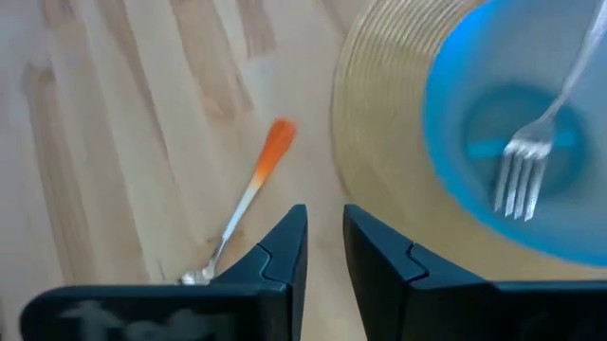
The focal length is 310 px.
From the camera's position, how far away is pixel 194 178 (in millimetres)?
265

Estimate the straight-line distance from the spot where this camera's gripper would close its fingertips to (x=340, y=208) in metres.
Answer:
0.138

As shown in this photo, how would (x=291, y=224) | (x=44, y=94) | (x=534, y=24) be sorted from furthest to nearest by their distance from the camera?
(x=44, y=94)
(x=534, y=24)
(x=291, y=224)

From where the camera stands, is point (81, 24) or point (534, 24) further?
point (81, 24)

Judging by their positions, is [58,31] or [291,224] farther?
[58,31]

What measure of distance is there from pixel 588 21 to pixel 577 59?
0.028 m

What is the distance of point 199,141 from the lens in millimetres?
271

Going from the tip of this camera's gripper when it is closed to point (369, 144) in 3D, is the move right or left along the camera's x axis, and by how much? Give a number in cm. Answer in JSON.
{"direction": "right", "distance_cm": 4.4}

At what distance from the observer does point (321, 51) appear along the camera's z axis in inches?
10.72

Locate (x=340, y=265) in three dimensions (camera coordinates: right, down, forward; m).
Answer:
(0.029, 0.075, 0.240)

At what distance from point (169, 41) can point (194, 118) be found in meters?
0.087

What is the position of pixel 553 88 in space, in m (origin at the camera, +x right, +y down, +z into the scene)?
(0.196, -0.063, 0.238)

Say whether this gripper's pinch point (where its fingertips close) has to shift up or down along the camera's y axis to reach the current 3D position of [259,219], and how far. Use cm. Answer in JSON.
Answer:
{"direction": "down", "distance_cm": 2.2}

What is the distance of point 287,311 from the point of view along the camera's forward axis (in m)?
0.057

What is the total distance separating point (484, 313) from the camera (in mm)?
38

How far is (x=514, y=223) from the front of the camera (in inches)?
8.21

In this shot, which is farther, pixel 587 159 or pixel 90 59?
pixel 90 59

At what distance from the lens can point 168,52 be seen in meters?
0.293

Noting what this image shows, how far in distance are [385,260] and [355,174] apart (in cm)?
18.3

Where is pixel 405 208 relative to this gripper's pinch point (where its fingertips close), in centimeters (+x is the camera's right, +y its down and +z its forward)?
(6.9, 1.2, 13.0)

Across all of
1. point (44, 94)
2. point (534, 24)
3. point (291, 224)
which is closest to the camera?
point (291, 224)

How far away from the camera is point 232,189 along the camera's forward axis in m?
0.259

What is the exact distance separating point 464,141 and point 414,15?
0.392 feet

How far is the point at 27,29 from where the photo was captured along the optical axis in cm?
32.0

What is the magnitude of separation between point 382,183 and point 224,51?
18.6 centimetres

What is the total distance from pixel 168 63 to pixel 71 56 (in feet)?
0.353

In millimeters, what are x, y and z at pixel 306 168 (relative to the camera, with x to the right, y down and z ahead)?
(3, -1, 255)
